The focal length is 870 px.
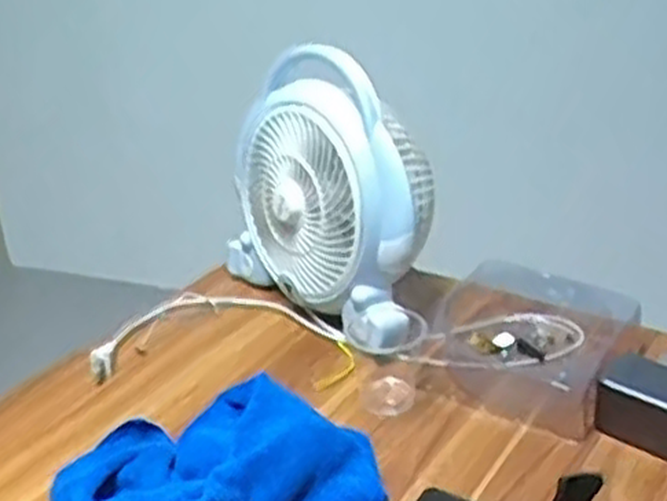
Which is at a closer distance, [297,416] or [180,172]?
[297,416]

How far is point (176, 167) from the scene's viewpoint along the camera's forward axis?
6.930 ft

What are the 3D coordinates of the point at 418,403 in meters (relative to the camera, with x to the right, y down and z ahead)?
(0.074, 0.133, 0.751)

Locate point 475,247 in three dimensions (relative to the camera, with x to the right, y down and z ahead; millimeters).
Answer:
(210, -5, 1277)

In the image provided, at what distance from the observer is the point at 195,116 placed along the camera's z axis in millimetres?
1917

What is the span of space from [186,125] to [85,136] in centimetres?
43.3

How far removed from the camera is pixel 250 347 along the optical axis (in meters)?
0.875

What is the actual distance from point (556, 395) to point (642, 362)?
7.8 centimetres

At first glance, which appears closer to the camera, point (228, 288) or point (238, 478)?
point (238, 478)

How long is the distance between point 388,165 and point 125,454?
13.11 inches

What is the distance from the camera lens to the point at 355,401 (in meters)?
0.759

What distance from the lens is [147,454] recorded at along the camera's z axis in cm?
64.8

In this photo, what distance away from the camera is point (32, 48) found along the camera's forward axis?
2240 millimetres

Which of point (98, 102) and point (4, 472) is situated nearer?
point (4, 472)

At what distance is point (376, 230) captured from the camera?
79.4 centimetres

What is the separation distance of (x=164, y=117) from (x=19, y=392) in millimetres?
1277

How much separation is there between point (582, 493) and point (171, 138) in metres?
1.797

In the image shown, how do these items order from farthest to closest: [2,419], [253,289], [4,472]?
[253,289], [2,419], [4,472]

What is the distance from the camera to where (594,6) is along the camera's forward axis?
0.729 meters

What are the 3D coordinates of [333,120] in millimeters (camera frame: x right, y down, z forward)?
(0, -122, 816)

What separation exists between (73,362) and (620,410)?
50.8 cm

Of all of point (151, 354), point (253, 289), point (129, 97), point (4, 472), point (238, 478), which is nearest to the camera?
point (238, 478)

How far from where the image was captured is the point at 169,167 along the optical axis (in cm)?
212.6
